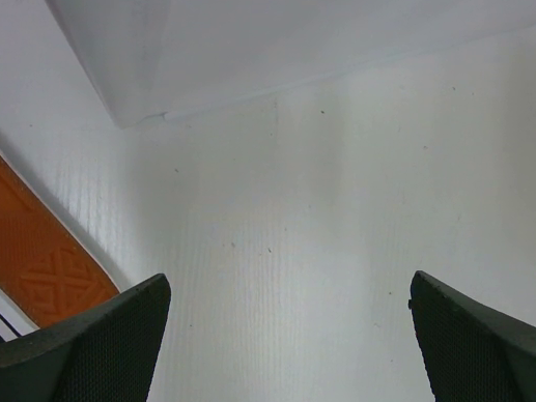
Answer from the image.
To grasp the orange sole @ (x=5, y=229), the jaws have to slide left.
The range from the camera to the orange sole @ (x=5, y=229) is 213 mm.
